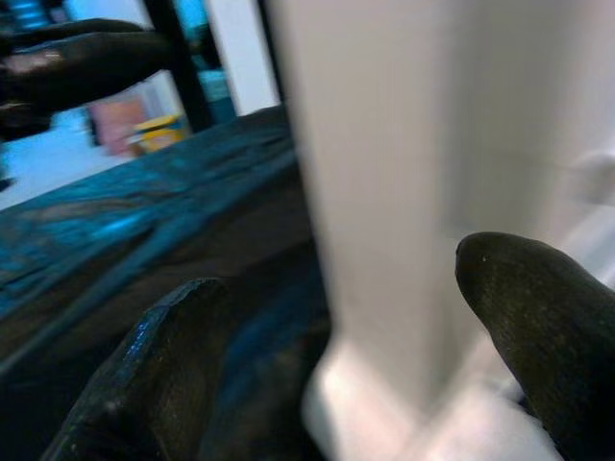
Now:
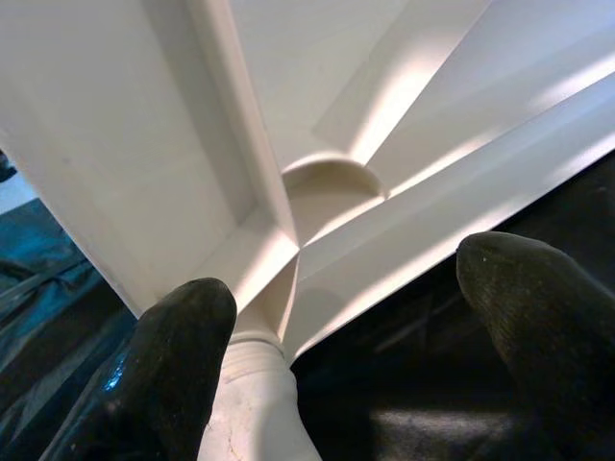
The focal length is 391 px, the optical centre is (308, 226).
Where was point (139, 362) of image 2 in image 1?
on the gripper
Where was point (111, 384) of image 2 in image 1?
on the gripper
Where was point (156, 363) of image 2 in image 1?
on the gripper
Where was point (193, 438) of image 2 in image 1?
on the gripper
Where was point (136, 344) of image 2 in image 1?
on the gripper
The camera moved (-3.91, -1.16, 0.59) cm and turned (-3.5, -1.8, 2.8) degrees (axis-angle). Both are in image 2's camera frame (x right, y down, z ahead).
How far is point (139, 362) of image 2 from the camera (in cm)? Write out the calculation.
In image 1: it moves with the camera, so can't triangulate
Estimated depth ≈ 6.3 cm
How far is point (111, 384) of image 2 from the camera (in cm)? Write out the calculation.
In image 1: it moves with the camera, so can't triangulate
Estimated depth ≈ 6.0 cm
